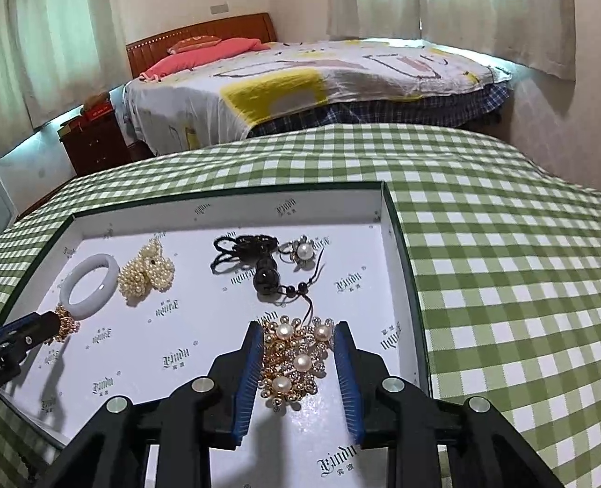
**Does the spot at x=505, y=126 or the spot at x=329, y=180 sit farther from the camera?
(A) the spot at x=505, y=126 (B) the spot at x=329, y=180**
(A) the spot at x=505, y=126

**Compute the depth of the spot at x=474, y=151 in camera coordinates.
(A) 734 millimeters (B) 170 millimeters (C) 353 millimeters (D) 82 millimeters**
(C) 353 millimeters

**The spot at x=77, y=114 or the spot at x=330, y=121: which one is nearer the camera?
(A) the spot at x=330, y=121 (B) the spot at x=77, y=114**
(A) the spot at x=330, y=121

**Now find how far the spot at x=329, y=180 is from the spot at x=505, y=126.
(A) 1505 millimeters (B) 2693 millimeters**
(A) 1505 millimeters

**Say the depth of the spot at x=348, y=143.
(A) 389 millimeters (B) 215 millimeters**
(A) 389 millimeters

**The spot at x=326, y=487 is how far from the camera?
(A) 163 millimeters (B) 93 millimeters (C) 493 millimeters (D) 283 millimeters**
(B) 93 millimeters

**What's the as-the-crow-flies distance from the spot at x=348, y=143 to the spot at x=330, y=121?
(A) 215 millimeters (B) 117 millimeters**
(A) 215 millimeters

